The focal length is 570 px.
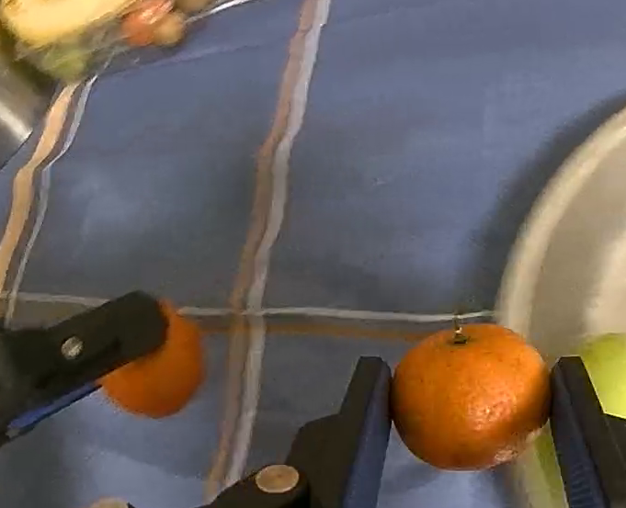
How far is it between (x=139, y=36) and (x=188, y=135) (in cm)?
11.9

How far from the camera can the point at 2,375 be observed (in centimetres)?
10.5

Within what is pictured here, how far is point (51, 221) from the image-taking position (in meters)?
0.355

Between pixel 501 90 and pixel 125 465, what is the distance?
25.3 centimetres

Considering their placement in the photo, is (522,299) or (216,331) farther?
(216,331)

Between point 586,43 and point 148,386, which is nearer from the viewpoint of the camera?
point 148,386

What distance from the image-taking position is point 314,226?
256 millimetres

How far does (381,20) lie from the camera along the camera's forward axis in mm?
296

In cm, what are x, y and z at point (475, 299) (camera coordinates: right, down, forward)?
(6.2, 1.8, 20.9)

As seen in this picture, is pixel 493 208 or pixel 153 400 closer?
pixel 153 400

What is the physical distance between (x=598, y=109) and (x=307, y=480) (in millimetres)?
204

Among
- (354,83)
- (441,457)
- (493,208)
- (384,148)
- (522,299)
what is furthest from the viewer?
(354,83)

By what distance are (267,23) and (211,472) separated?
26.3cm

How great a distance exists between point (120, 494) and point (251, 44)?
10.46 inches

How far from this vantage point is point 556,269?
0.581ft

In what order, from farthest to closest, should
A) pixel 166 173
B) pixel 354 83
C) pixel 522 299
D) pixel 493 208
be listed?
pixel 166 173, pixel 354 83, pixel 493 208, pixel 522 299

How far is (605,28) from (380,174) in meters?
0.133

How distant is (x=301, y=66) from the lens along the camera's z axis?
307mm

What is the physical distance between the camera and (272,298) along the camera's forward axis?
25.1 cm

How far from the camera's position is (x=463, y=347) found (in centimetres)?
11.3

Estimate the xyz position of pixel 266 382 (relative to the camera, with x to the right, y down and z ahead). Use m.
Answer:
(-0.021, 0.054, 0.236)

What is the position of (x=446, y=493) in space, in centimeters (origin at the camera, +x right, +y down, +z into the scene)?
(4.3, 8.6, 18.4)

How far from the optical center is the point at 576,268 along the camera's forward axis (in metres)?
0.181
